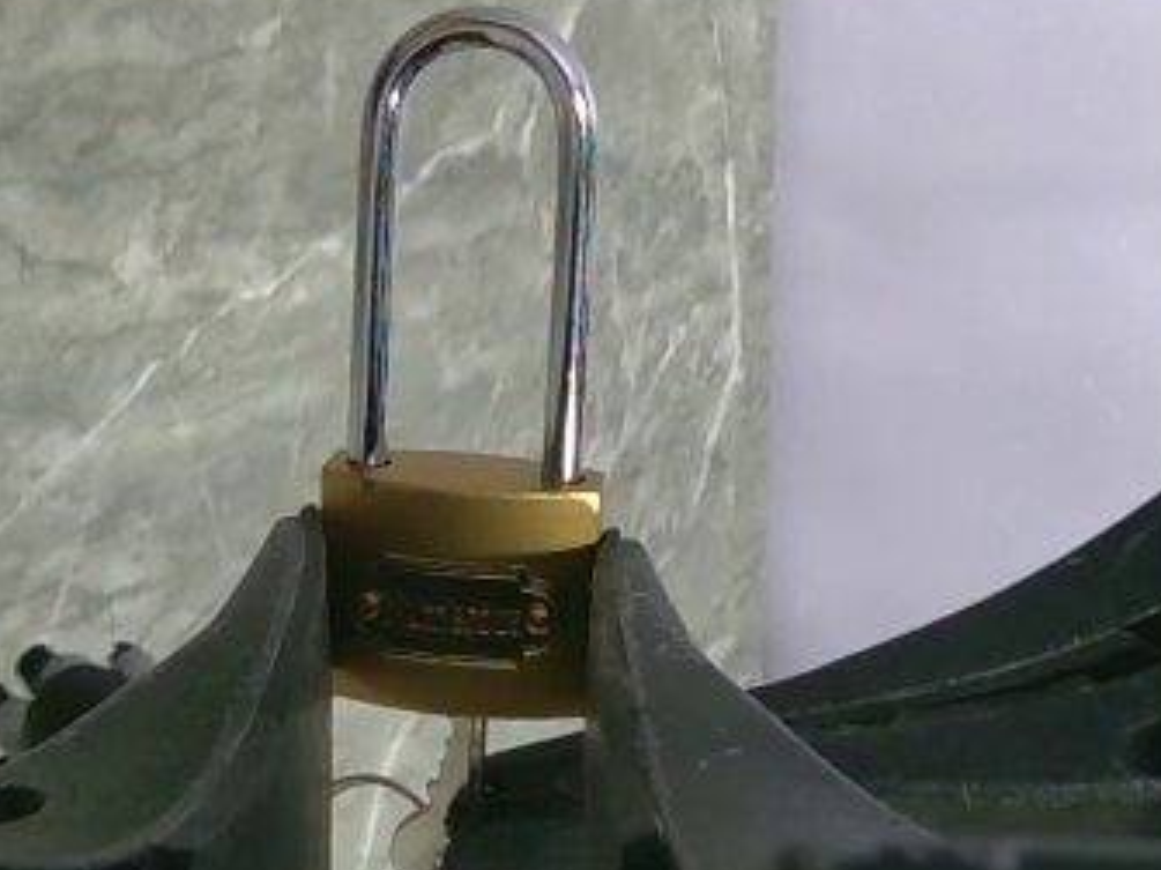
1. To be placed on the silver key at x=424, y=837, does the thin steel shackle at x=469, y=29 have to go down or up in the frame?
down
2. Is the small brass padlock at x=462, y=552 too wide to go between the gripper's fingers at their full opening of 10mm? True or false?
true
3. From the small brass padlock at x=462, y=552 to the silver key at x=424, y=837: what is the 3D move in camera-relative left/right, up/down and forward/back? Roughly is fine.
left by 6mm, then down by 35mm, then forward by 19mm
